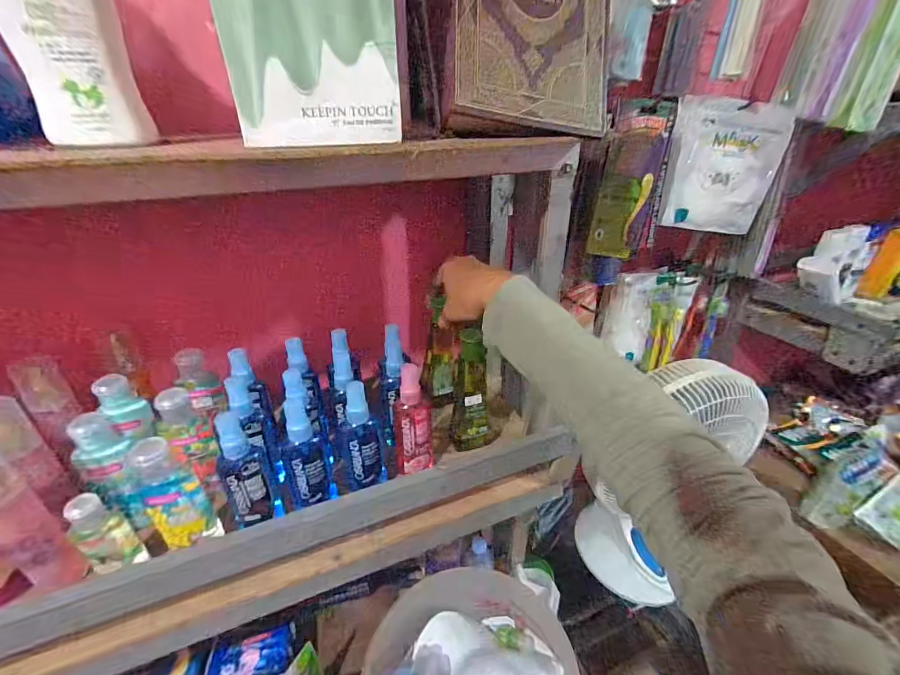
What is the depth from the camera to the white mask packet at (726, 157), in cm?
58.7
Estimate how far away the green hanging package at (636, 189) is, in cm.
55.7
